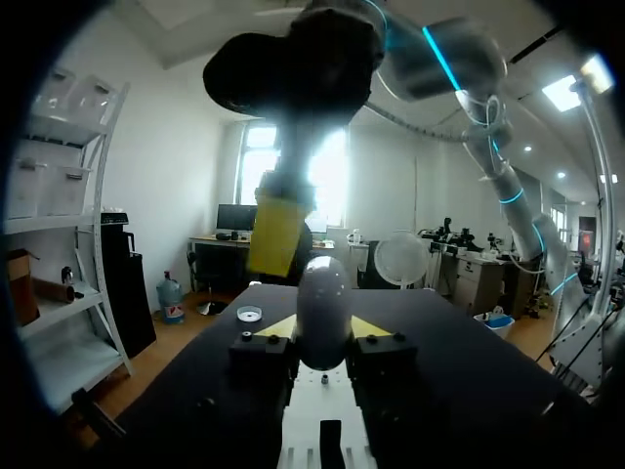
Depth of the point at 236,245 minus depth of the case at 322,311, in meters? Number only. 1.97
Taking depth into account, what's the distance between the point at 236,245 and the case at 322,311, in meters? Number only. 2.17
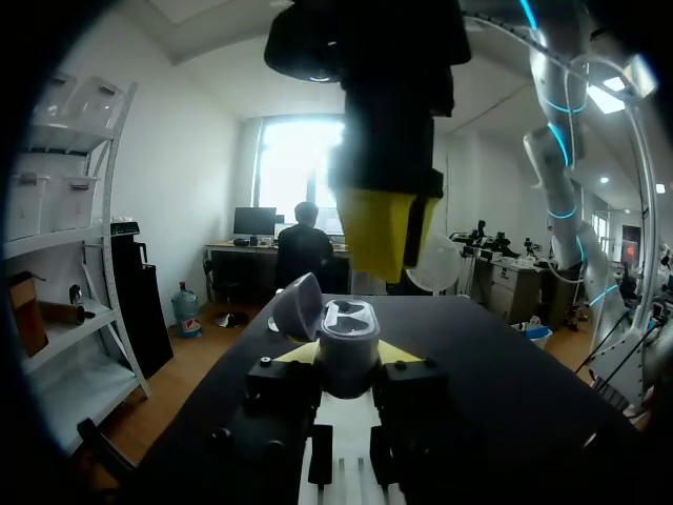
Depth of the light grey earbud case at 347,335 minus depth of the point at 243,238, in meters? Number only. -2.46
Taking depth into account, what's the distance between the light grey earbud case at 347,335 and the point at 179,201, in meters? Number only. 2.31
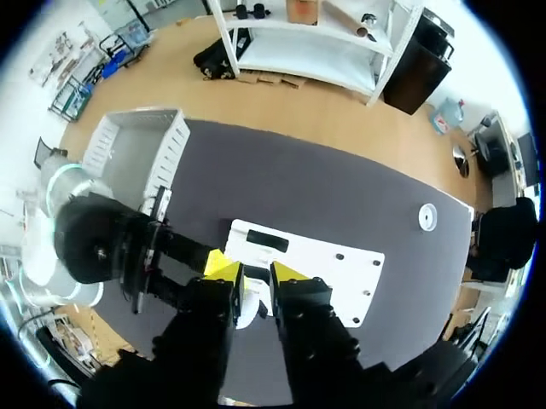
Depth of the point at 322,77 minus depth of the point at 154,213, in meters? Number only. 0.91
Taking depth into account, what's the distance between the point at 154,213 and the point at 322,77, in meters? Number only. 1.39
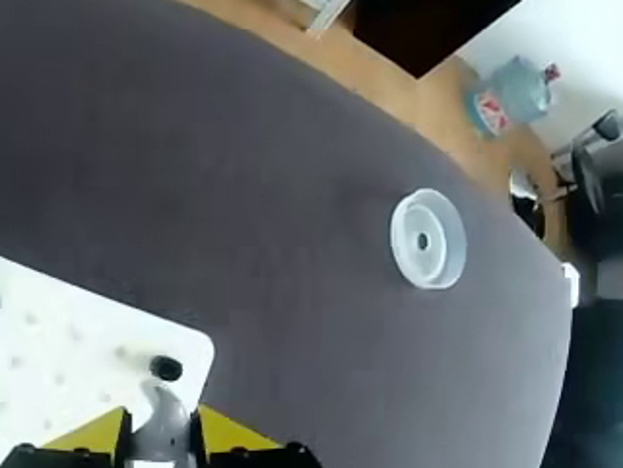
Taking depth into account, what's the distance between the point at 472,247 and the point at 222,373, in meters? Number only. 0.21
